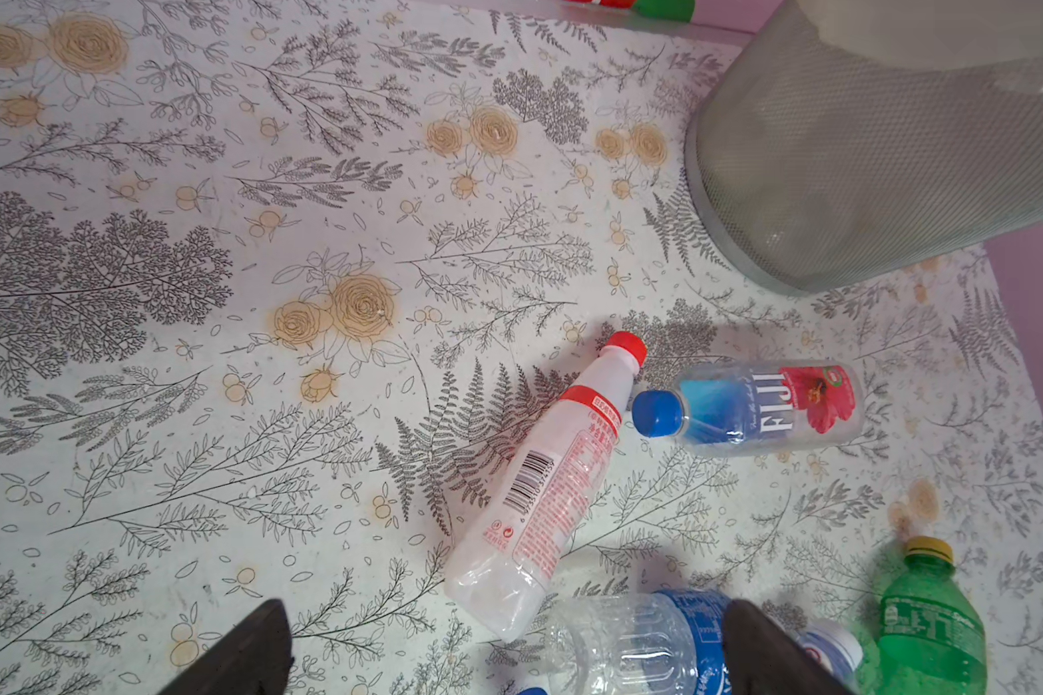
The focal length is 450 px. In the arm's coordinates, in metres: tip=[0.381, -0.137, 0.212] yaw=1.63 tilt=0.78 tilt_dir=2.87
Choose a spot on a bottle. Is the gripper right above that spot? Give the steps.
Bottle: at (500, 569)
Spot straight below the gripper: (417, 533)
Offset right in the picture ≈ 0.037 m
Offset up in the picture ≈ -0.012 m
Picture right, in the arm's axes = (cos(yaw), sin(yaw)) = (cos(1.63), sin(1.63)) = (-0.059, 0.998)
Picture up, in the arm's axes = (-sin(yaw), cos(yaw)) = (-0.998, -0.059)
Move = offset right × picture right + offset up × picture up = 0.037 × (-0.059, 0.998) + (-0.012) × (-0.998, -0.059) = (0.010, 0.038) m
Target = tip + move = (0.381, -0.137) + (0.010, 0.038) = (0.391, -0.099) m
Length of the move = √(0.010² + 0.038²) = 0.039 m
Lined up (within 0.02 m)? 0.039 ≥ 0.02, so no
